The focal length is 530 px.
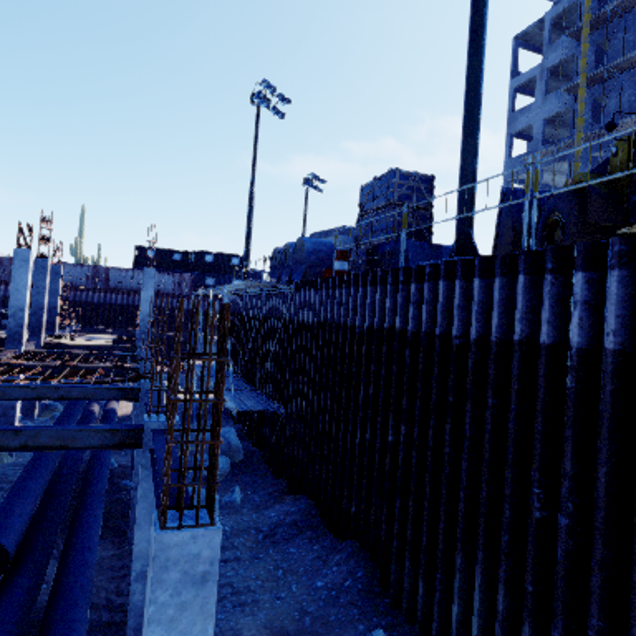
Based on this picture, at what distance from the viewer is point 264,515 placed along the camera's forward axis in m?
14.4

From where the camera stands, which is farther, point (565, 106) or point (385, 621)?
point (565, 106)

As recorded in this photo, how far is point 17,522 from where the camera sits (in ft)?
35.0

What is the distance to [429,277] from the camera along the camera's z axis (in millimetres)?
9274

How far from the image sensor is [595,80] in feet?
113

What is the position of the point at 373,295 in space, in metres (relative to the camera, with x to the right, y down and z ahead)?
(1.26, -0.51, 11.61)

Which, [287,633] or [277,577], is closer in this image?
[287,633]

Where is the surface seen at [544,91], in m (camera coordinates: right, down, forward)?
(17.98, -17.95, 40.36)

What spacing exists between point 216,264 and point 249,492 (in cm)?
4496

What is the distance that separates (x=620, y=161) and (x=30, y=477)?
48.1 ft

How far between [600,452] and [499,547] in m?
2.46

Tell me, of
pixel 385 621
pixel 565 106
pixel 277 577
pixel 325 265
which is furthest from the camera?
pixel 565 106

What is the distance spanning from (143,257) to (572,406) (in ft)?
191

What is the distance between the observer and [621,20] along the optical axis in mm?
33626

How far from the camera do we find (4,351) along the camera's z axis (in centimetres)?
2150

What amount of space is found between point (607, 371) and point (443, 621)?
202 inches

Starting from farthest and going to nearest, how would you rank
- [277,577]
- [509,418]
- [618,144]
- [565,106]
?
[565,106]
[277,577]
[618,144]
[509,418]

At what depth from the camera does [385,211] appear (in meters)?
13.3

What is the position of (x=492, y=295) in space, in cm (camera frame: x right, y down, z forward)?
(263, -34, 774)

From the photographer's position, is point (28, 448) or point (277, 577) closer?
point (28, 448)

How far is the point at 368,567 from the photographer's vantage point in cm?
1057

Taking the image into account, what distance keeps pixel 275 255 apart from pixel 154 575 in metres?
18.6

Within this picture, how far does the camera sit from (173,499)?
20.9 ft
